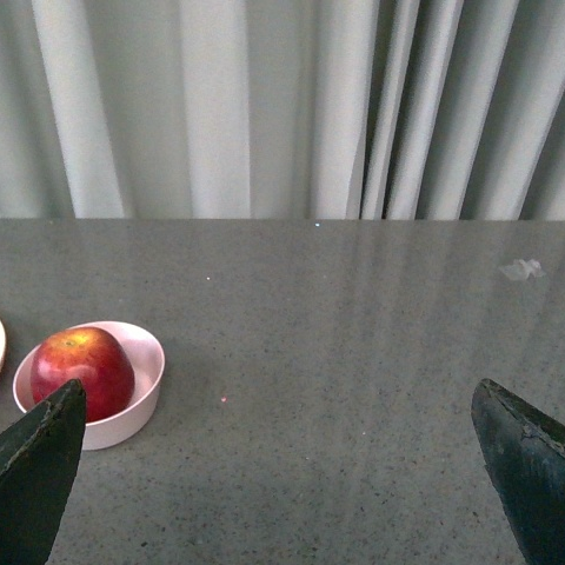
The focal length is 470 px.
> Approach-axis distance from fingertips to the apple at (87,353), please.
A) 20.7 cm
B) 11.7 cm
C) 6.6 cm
A)
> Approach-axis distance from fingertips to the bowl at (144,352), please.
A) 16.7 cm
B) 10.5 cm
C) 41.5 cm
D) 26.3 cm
D)
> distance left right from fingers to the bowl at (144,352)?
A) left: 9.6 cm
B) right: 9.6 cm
A)
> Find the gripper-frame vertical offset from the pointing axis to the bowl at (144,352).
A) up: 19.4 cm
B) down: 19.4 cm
B)
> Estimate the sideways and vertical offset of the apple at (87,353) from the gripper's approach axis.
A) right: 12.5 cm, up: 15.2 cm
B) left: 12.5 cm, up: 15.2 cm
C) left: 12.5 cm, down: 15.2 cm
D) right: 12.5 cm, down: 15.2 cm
C)
